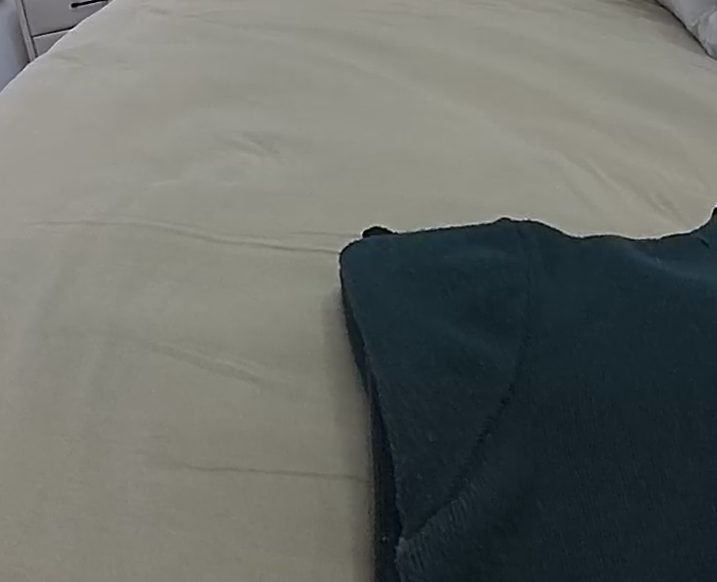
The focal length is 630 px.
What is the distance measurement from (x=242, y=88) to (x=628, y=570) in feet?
1.420

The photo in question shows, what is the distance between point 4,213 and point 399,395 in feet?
0.930

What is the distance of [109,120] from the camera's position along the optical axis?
443 mm

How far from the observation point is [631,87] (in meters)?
0.521

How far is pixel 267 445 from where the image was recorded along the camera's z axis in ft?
0.719

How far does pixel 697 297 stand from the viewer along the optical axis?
0.257m

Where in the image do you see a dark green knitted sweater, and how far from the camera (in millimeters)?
(636,483), 189 millimeters

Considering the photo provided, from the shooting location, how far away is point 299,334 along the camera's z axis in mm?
263

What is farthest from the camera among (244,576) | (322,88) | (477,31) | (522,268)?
(477,31)

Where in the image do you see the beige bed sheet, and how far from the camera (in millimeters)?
(126, 320), 269 millimeters

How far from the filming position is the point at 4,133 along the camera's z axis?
44.8cm

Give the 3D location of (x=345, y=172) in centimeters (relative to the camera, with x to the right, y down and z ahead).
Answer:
(-0.7, -7.0, 36.8)

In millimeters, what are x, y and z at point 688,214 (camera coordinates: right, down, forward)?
(206, -56, 355)

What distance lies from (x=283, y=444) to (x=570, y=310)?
5.14 inches

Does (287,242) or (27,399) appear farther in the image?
(287,242)

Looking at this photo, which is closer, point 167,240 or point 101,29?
point 167,240

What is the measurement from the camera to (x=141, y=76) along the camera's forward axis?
1.688ft

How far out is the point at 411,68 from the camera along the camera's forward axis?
1.672ft

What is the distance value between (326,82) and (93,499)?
0.378 meters
